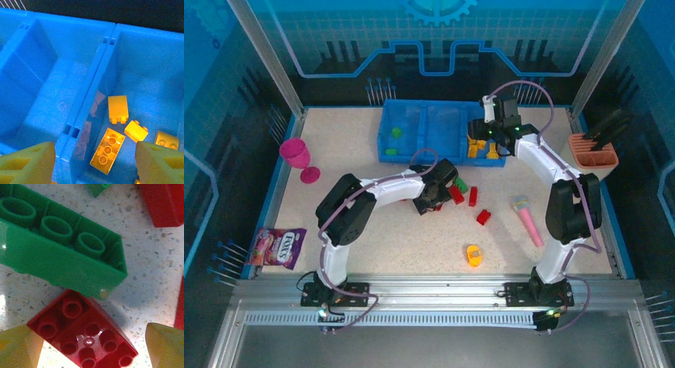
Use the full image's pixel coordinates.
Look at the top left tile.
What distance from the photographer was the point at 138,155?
0.285ft

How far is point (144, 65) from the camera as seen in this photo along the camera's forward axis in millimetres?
273

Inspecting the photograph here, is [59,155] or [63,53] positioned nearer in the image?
[59,155]

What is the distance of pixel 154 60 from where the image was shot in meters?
0.25

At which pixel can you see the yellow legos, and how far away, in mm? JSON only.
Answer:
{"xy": [108, 150], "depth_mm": 236}

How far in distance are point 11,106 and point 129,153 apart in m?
0.22

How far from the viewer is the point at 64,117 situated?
0.29 meters

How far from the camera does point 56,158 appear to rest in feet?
0.53

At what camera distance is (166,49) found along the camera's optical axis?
223mm

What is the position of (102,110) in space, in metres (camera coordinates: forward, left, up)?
(0.246, -0.017, -0.031)

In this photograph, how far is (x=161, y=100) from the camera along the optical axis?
0.910 ft

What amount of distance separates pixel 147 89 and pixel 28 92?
23.3 cm

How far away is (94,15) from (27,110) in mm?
268

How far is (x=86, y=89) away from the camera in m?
0.19

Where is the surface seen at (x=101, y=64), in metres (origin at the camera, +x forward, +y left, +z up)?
(0.201, -0.013, 0.036)

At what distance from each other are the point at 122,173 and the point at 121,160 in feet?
0.06

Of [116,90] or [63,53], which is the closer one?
[116,90]

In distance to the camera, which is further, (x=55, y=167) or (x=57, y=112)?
(x=57, y=112)
